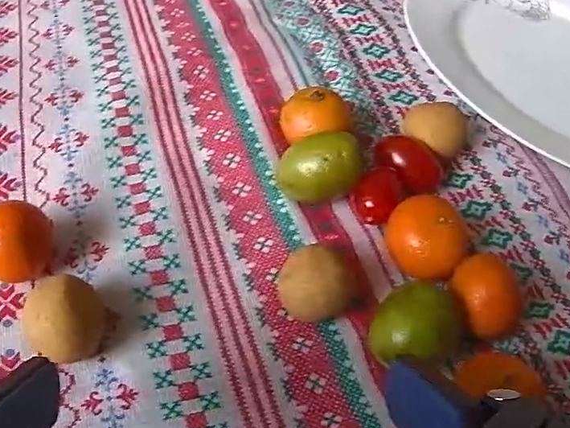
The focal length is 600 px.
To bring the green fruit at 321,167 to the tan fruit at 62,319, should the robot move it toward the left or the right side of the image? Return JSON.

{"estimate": "left"}

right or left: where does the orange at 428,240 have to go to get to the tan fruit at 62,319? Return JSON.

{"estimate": "left"}

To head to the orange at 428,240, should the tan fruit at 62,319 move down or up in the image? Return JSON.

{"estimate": "up"}

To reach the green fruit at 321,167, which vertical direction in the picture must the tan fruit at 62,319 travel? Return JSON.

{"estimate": "up"}

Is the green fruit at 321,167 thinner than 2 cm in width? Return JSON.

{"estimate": false}

